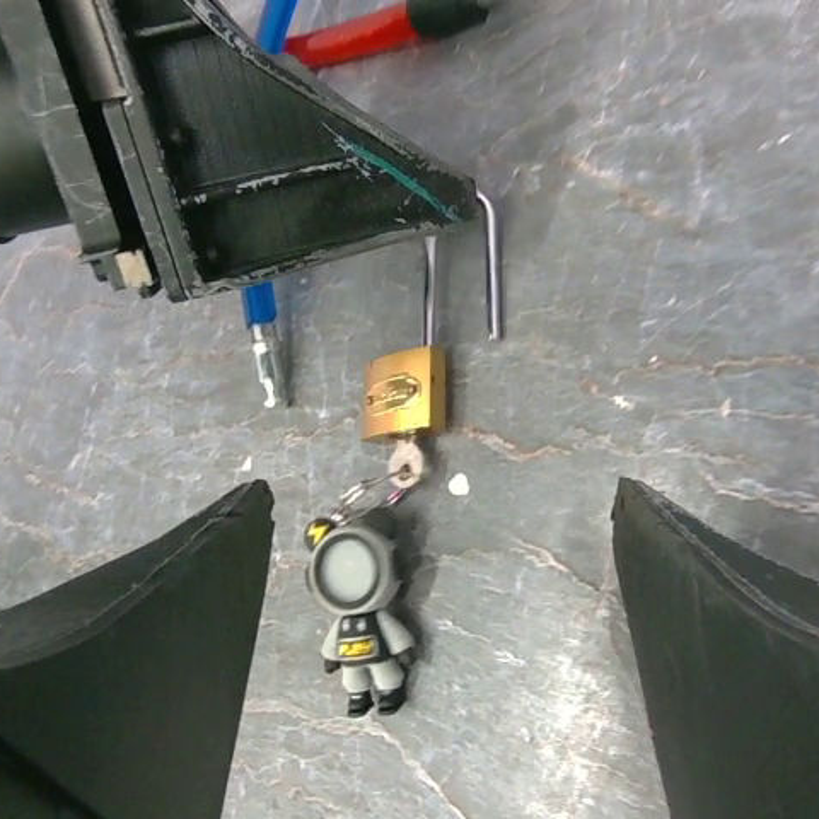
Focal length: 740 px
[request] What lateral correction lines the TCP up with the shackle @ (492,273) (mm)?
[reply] right 15 millimetres
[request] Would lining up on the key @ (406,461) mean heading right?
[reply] nope
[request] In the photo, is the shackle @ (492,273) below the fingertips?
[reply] nope
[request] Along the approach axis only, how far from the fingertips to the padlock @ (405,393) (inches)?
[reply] 2.6 inches
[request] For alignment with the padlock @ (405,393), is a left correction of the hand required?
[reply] yep
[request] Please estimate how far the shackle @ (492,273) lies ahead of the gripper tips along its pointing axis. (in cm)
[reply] 9.8 centimetres
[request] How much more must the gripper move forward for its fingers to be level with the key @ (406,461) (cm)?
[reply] 4.9 centimetres
